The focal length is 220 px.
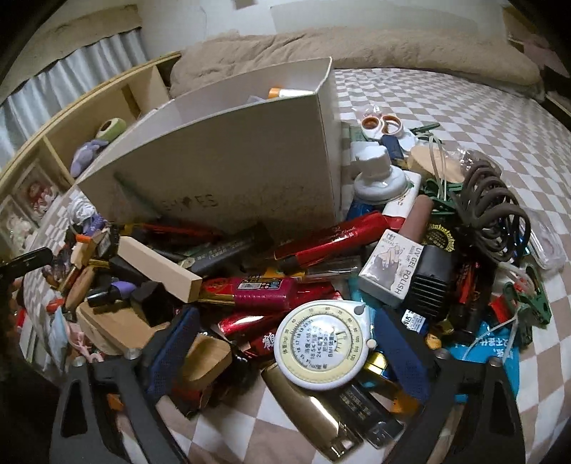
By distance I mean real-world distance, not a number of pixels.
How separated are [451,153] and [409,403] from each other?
29.6cm

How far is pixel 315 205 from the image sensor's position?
0.150 m

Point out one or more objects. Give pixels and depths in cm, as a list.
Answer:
- dial [325, 344]: 10.6 cm

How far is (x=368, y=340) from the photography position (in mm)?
102

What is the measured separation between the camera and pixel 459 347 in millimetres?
91

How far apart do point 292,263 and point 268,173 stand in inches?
2.38

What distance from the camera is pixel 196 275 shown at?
0.465 ft

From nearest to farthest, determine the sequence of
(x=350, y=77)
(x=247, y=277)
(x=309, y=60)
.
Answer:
(x=247, y=277) < (x=309, y=60) < (x=350, y=77)

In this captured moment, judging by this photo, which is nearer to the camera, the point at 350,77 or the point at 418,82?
the point at 418,82

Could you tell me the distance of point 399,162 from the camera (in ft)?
0.641

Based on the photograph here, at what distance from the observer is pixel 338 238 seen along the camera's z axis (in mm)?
145

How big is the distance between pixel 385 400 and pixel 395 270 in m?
0.078

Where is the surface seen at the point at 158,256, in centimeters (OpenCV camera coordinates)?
(-9.9, 0.8, 14.7)

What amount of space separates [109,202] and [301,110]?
23.5cm

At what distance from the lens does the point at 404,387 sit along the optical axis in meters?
0.067

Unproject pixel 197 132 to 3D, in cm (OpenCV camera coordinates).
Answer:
(-5.6, -7.0, 11.5)

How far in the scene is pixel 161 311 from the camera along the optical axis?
131 millimetres

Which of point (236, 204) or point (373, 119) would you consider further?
point (373, 119)
